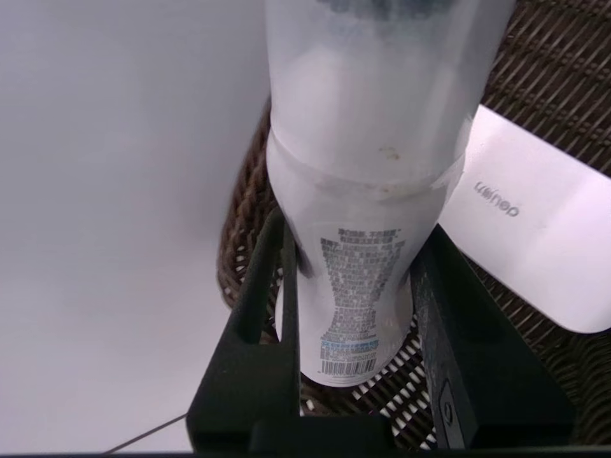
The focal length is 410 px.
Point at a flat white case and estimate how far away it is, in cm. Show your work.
Pixel: (557, 248)
Endpoints: (518, 295), (590, 167)
Apparent span = sqrt((590 - 518)^2 + (295 - 167)^2) = 147 px
Actual span ≈ 6.2 cm
Distance from the camera = focal length * actual span / apparent span = 410 * 6.2 / 147 = 17.3 cm
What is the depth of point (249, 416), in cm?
8.7
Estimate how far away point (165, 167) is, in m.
0.199
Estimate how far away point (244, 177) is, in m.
0.207
